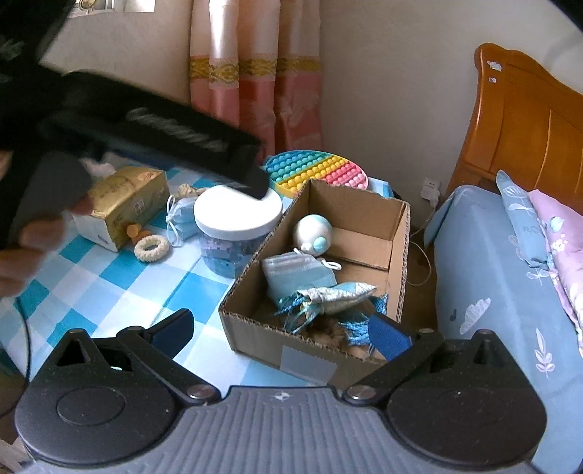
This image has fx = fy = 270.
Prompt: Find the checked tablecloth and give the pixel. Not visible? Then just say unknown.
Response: (120,270)

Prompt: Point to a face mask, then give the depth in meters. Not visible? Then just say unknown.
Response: (297,275), 0.265 meters

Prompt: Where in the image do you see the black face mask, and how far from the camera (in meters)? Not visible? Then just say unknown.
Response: unknown

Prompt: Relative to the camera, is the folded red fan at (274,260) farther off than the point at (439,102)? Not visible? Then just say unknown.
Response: unknown

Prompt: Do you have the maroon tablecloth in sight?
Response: no

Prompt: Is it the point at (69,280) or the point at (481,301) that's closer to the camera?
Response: the point at (69,280)

